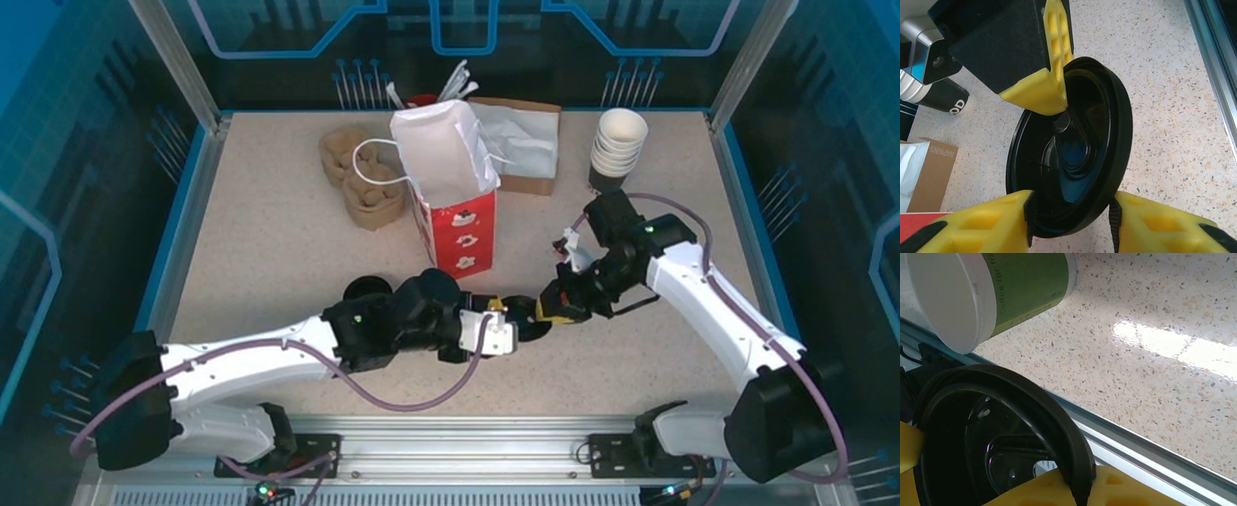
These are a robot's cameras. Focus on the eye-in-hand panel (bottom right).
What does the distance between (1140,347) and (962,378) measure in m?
0.16

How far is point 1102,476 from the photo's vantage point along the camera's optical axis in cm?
8.3

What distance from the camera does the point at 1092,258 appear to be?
0.23 meters

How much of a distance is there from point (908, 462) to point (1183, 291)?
18.7 cm

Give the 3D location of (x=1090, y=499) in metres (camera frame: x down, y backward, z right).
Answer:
(0.030, -0.069, 0.005)

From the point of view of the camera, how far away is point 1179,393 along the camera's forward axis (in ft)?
0.74

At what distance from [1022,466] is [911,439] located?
0.153ft

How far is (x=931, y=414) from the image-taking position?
11.7cm

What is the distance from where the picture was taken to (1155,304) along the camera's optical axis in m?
0.21

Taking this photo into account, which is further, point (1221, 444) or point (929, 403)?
point (1221, 444)

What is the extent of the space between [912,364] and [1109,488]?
677 millimetres

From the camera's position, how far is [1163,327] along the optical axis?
0.21 m

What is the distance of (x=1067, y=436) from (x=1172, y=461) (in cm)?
21.2

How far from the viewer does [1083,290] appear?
0.809 feet

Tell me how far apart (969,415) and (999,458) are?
0.080 ft

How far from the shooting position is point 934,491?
130 mm

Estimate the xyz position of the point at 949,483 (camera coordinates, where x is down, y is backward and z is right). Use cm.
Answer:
(4.9, -13.4, -5.6)

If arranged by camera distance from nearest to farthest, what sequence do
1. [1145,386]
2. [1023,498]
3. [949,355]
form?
[1023,498] < [1145,386] < [949,355]

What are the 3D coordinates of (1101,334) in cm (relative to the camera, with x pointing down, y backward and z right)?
(-4.1, -25.4, 3.0)

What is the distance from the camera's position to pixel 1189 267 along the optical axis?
0.18 meters

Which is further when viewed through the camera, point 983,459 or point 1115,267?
point 1115,267

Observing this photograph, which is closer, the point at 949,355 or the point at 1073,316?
the point at 1073,316

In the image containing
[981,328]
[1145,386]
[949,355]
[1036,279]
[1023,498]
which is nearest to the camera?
[1023,498]
